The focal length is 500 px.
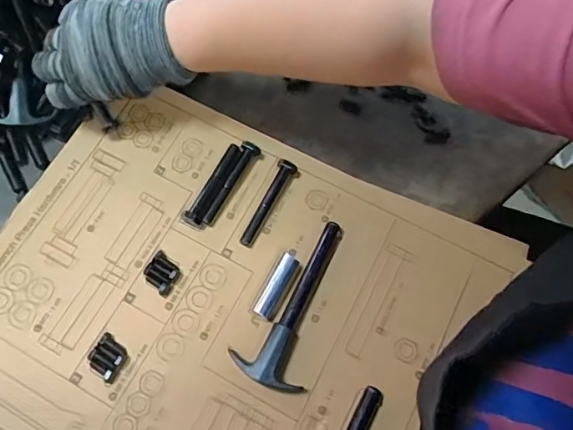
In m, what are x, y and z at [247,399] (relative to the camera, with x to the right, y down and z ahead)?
(-0.027, 0.130, 0.358)

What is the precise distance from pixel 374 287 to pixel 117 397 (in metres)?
0.203

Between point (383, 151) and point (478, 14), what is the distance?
211mm

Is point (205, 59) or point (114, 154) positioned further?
point (114, 154)

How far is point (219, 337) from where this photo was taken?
0.372 meters

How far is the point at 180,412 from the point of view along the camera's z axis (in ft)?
1.163

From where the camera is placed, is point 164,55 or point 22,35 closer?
point 164,55

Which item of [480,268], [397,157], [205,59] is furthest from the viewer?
[397,157]

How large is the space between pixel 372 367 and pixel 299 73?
21.4 centimetres

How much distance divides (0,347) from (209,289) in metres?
0.155

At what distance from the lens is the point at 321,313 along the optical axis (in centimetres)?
38.2

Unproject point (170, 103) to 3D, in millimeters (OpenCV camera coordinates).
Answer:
(-100, -97, 432)

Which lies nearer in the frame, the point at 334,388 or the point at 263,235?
the point at 334,388

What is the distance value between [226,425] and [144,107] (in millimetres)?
265

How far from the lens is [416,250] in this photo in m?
0.400

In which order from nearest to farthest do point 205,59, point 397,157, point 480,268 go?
point 205,59, point 480,268, point 397,157

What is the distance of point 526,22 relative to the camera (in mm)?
231

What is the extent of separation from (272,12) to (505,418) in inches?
10.23

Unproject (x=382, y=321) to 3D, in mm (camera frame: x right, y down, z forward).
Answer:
(72, 79, 383)

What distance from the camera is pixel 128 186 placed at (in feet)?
1.342

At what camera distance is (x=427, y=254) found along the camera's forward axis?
1.308ft

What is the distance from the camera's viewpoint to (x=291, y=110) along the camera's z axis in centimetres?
45.3

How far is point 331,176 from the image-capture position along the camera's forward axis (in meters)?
0.417
